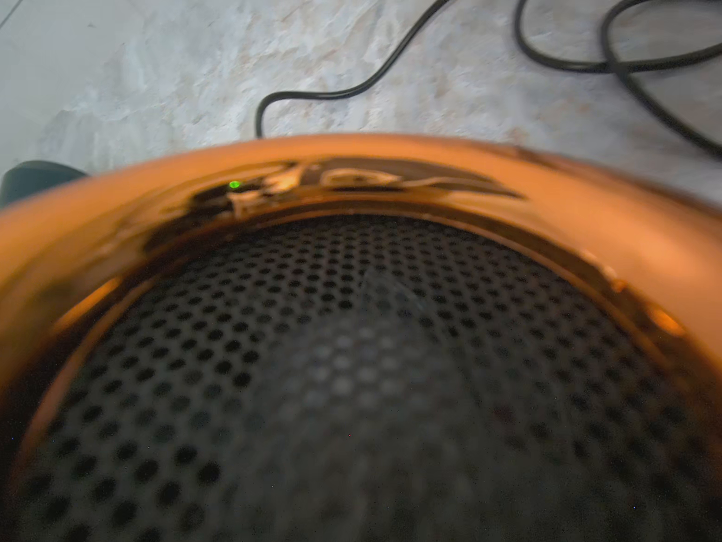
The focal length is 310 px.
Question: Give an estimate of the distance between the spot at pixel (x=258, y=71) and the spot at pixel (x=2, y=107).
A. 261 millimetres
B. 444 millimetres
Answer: B.

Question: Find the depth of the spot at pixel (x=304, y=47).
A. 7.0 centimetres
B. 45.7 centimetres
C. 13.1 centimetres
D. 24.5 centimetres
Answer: D.

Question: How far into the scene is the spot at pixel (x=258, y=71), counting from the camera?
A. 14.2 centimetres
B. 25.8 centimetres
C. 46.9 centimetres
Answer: B.

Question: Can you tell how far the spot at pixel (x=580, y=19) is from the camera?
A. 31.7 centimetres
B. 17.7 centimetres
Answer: B.

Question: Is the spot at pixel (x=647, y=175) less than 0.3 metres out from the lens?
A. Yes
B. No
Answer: A.

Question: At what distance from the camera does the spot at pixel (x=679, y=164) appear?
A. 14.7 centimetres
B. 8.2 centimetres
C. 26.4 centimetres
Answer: A.

